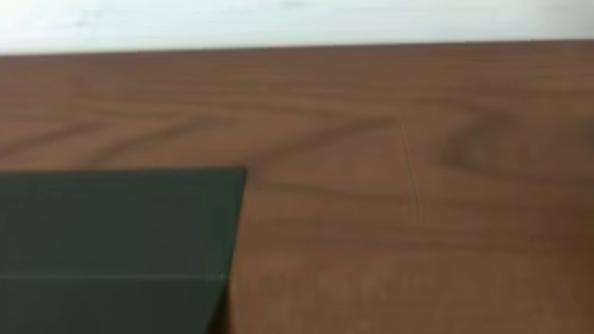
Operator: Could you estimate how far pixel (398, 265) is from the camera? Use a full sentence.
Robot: From where the picture was taken, pixel (398, 265) is about 14.9 inches away.
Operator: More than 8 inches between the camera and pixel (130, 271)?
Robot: Yes.
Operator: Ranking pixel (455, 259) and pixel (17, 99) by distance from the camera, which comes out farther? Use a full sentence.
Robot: Seen from the camera, of pixel (455, 259) and pixel (17, 99) the further one is pixel (17, 99).
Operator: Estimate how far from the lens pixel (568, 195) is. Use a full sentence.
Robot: Seen from the camera, pixel (568, 195) lies at a depth of 14.9 inches.
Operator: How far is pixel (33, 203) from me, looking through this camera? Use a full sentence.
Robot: Pixel (33, 203) sits 17.9 inches from the camera.
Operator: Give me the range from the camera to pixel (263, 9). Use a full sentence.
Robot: The depth at pixel (263, 9) is 19.0 inches.
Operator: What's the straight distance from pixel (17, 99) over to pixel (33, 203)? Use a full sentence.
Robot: distance from pixel (17, 99) to pixel (33, 203) is roughly 3.8 inches
